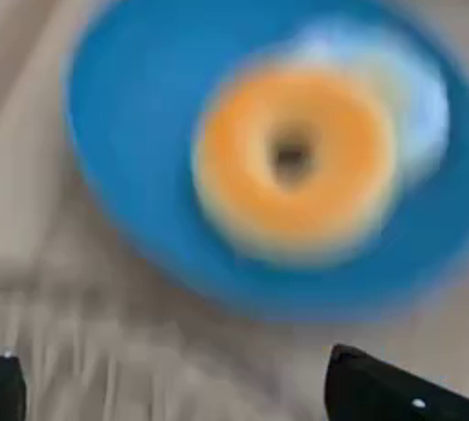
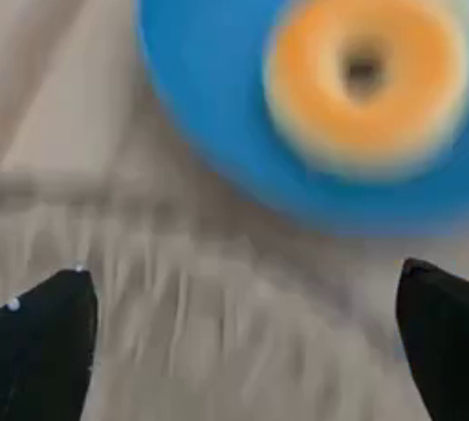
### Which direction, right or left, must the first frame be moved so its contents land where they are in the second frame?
Right.

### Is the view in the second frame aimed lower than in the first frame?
Yes.

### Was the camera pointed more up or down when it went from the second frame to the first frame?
Up.

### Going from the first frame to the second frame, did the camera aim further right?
No.

